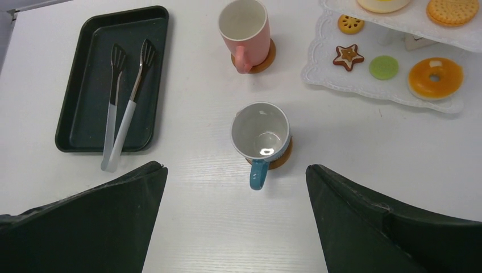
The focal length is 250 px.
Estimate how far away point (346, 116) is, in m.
0.416
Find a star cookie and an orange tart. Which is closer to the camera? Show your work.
Star cookie: pixel (348, 56), depth ~ 42.9 cm
Orange tart: pixel (435, 71), depth ~ 36.7 cm
Compare the depths: 36.7 < 42.9
Answer: orange tart
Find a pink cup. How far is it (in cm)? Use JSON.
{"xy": [244, 25], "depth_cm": 40.8}
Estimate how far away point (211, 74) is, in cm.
50.1
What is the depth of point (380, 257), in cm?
7.2
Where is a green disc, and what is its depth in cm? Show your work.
Position in the image: (383, 67)
Edge pixels: (369, 67), (398, 67)
Span in the image = 398 - 369 = 29 px
True span ~ 4.6 cm
Distance from the camera = focal length * true span / span in the image = 250 * 4.6 / 29 = 39.7 cm
